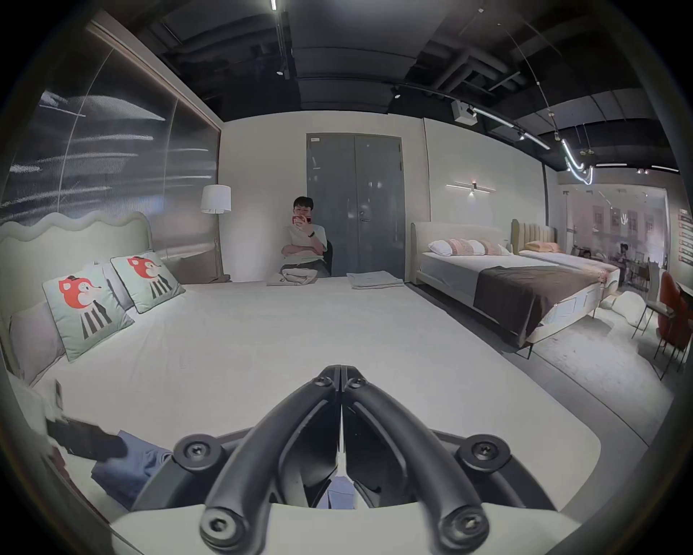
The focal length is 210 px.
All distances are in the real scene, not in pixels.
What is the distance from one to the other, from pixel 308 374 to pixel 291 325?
0.281 metres

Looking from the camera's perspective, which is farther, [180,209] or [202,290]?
[180,209]

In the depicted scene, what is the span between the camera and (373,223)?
2.933 m

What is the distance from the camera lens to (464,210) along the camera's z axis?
3002mm

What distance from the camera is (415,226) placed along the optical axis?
2.831 metres

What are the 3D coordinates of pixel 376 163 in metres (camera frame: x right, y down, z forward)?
(0.445, -1.717, 2.724)

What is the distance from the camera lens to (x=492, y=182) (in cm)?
293.9

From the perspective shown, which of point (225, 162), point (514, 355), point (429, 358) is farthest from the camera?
point (225, 162)

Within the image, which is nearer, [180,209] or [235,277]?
[180,209]

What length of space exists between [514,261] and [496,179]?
204.1 centimetres

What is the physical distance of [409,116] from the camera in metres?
2.593

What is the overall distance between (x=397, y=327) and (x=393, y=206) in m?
2.622

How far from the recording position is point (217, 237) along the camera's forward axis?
258.5 centimetres

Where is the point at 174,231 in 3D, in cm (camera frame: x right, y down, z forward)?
(-179.0, -49.2, 160.6)

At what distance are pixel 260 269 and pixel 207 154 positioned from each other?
1902 mm

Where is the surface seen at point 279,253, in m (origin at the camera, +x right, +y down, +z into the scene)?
(-0.968, -0.370, 2.846)

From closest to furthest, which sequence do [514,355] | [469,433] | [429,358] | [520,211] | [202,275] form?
1. [469,433]
2. [429,358]
3. [514,355]
4. [202,275]
5. [520,211]

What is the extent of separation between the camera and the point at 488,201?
9.879ft

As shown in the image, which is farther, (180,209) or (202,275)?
(202,275)

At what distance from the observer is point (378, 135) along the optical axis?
2622 millimetres

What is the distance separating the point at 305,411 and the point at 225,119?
391.1 centimetres

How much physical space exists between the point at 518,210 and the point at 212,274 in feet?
18.196

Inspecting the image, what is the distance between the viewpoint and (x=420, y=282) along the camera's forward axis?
2938 millimetres
